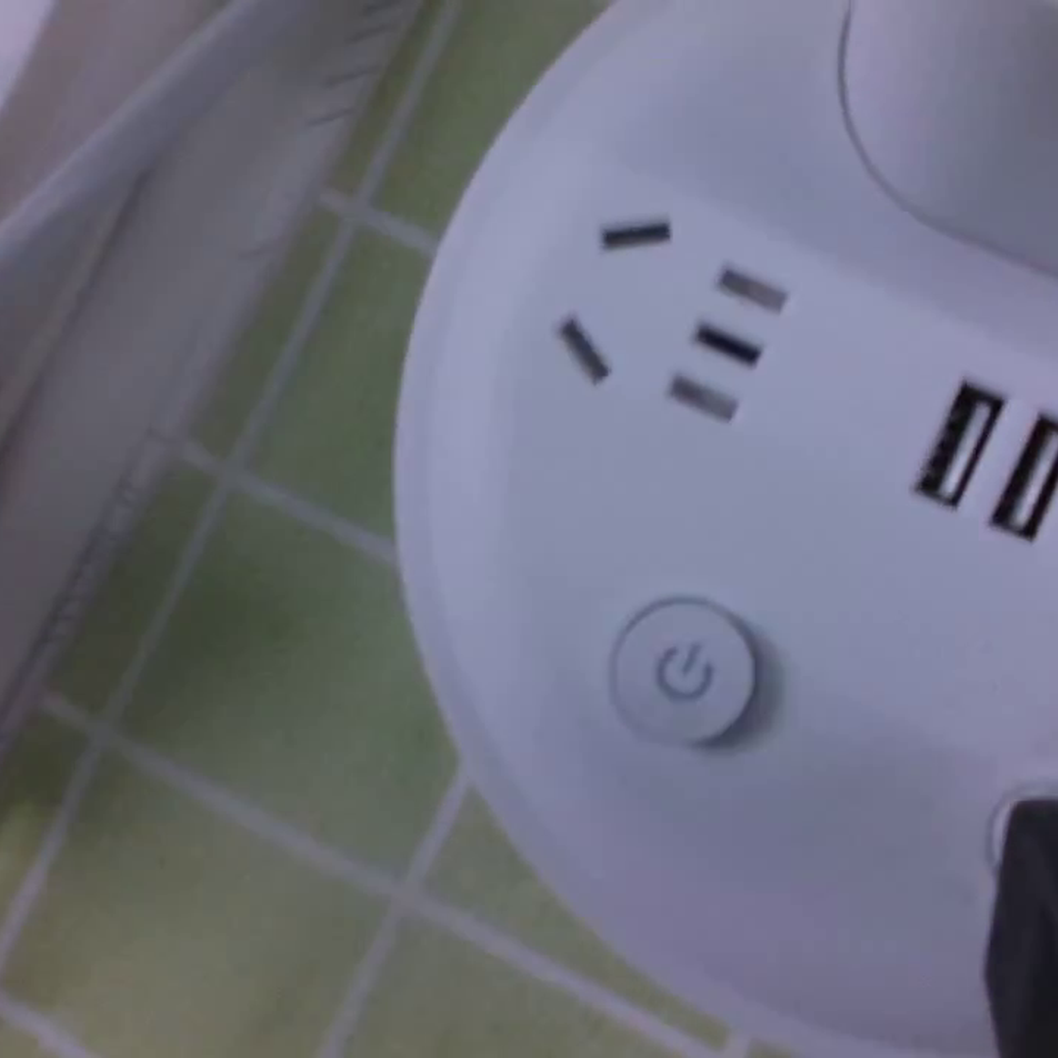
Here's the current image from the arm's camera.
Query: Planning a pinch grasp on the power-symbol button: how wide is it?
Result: 17mm
